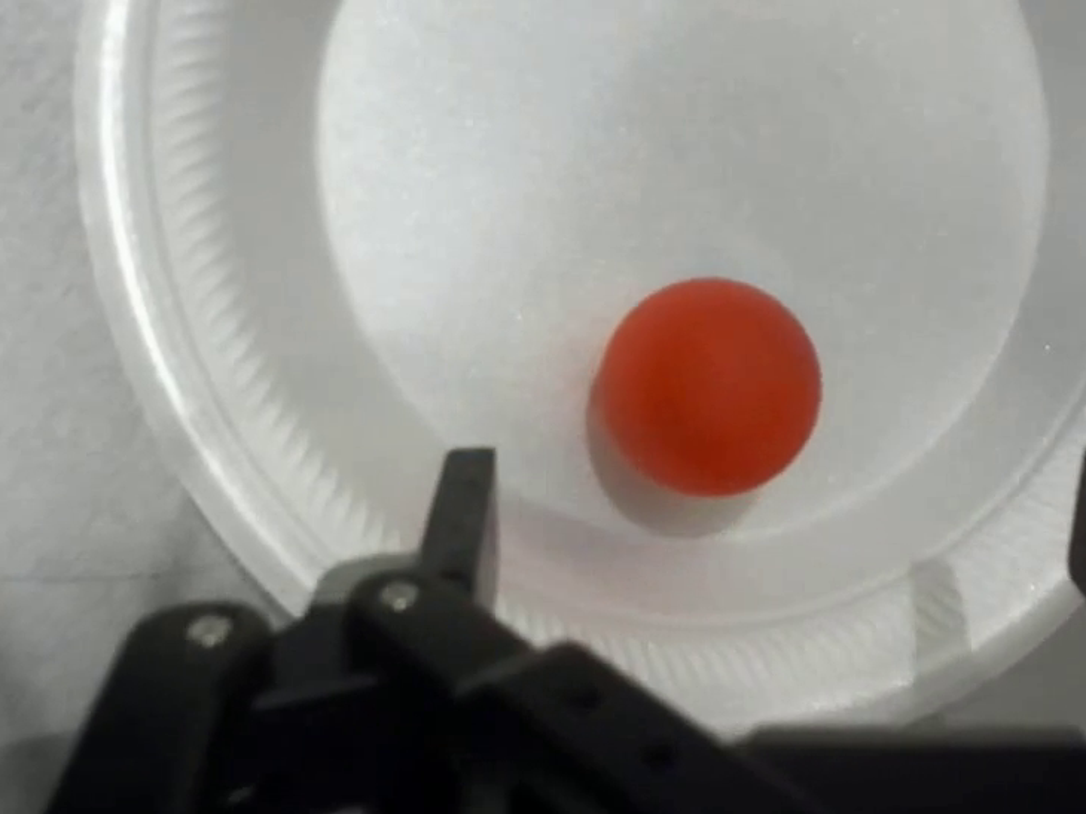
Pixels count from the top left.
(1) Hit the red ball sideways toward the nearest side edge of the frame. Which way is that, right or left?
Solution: Right.
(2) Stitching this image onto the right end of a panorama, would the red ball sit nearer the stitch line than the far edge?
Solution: No.
